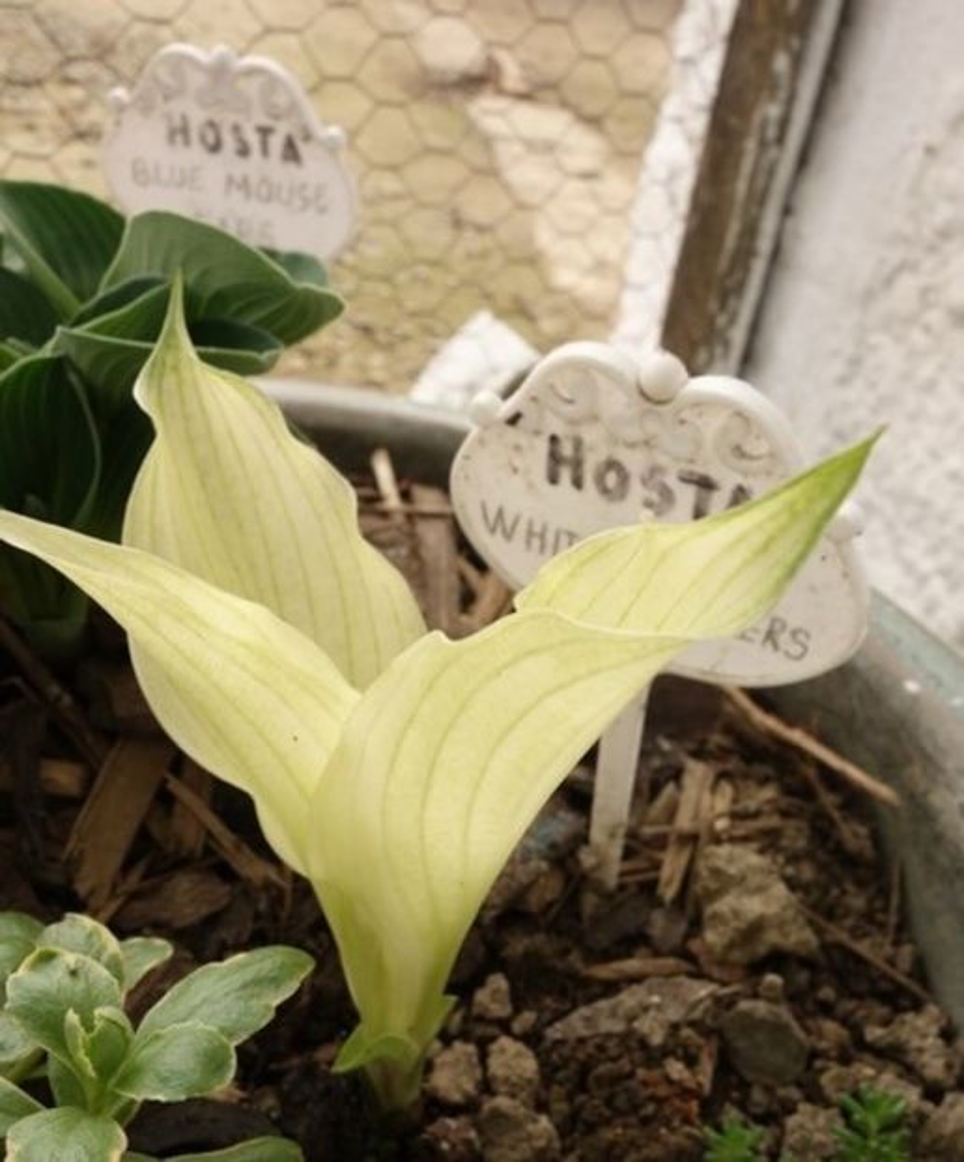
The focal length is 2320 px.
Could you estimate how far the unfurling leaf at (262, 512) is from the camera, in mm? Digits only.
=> 437
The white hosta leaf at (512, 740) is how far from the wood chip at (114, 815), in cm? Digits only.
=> 15.0
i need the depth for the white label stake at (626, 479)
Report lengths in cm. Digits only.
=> 46.2
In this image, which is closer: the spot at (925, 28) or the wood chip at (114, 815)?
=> wood chip at (114, 815)
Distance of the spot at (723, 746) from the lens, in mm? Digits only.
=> 563
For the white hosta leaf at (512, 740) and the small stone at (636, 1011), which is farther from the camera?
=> small stone
